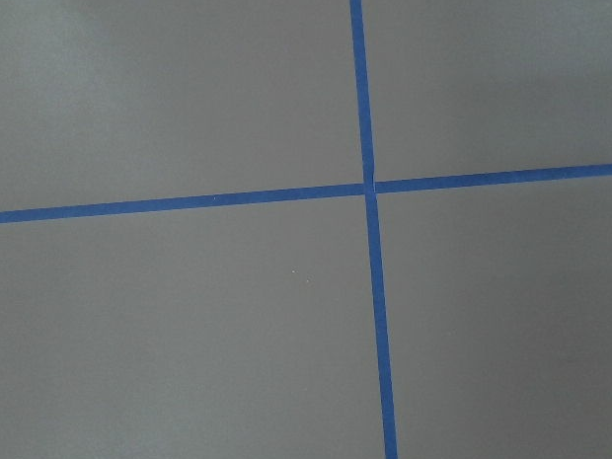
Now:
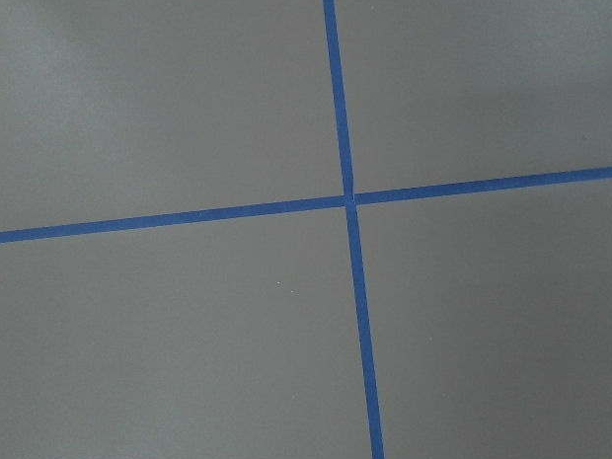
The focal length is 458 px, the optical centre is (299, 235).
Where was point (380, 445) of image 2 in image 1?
[394, 441]
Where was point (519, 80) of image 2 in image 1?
[550, 68]
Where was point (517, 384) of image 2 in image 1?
[537, 383]
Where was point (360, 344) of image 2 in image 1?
[376, 337]
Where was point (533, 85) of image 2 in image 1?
[564, 74]
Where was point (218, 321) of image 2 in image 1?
[230, 309]
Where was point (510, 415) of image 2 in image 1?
[529, 414]
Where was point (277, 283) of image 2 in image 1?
[292, 272]
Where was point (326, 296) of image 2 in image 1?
[342, 287]
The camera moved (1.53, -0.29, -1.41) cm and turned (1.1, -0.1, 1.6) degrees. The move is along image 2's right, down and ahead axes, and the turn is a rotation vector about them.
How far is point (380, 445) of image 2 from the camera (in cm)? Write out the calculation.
In image 1: (394, 441)
Lens distortion: small
With the camera's turn undone = (394, 441) rotated by (-1.1, 0.1, -1.6) degrees = (402, 449)
Disparity in x = 402 - 380 = 22 px
Pixels from centre = 402 - 299 = 103 px
Depth = (focal length * move right - pixels from centre * move ahead) / disparity = (458 * 1.53 - 103 * (-1.41)) / 22 = (700.74 - (-145.23)) / 22 = 845.97 / 22 = 38.5 cm
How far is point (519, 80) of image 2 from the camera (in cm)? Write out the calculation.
In image 1: (550, 68)
Lens distortion: small
With the camera's turn undone = (550, 68) rotated by (-1.1, 0.1, -1.6) degrees = (545, 71)
Disparity in x = 545 - 519 = 26 px
Pixels from centre = 545 - 299 = 246 px
Depth = (focal length * move right - pixels from centre * move ahead) / disparity = (458 * 1.53 - 246 * (-1.41)) / 26 = (700.74 - (-346.86)) / 26 = 1047.6 / 26 = 40.3 cm
